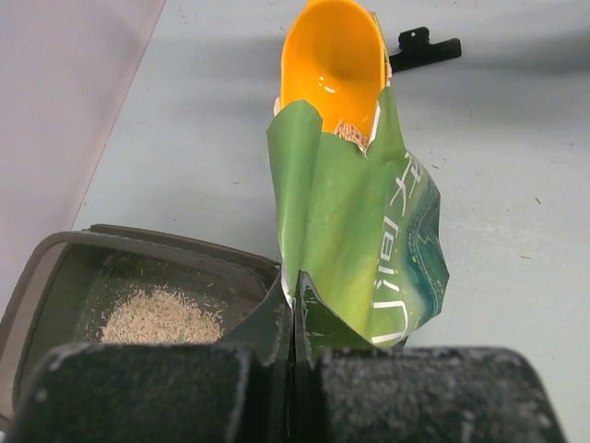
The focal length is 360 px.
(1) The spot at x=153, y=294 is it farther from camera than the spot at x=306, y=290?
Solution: Yes
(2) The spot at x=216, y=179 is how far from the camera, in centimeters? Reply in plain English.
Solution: 49.3 centimeters or so.
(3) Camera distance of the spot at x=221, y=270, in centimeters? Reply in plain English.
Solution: It's roughly 35.7 centimeters from the lens.
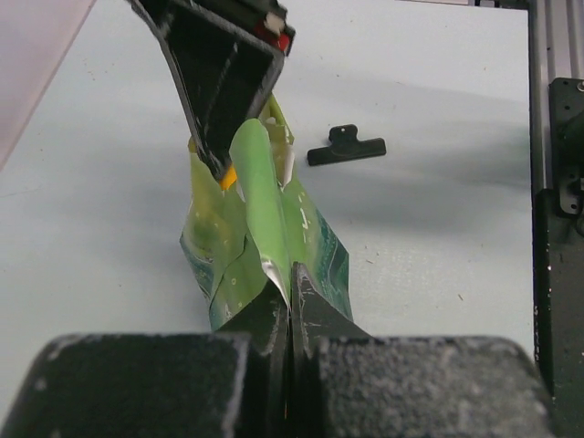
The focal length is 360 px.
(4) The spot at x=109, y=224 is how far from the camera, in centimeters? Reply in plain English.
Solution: 45.1 centimeters or so.
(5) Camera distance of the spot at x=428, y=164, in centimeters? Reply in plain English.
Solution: It's roughly 45.1 centimeters from the lens.
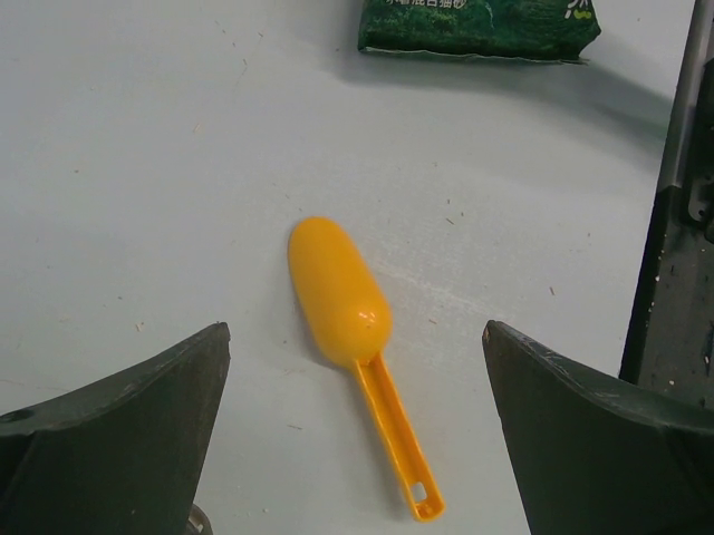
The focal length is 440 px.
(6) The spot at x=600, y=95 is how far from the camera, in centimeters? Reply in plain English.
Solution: 43.1 centimeters or so.
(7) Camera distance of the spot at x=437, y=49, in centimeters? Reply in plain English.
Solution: It's roughly 36.9 centimeters from the lens.
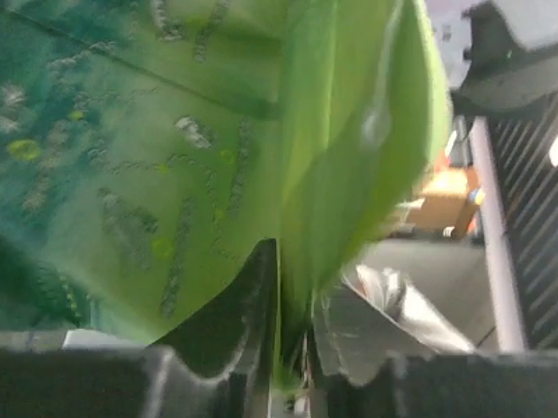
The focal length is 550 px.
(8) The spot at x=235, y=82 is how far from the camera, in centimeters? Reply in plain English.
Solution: 17.4 centimeters or so.
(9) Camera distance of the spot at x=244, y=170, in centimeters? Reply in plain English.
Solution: It's roughly 16.5 centimeters from the lens.
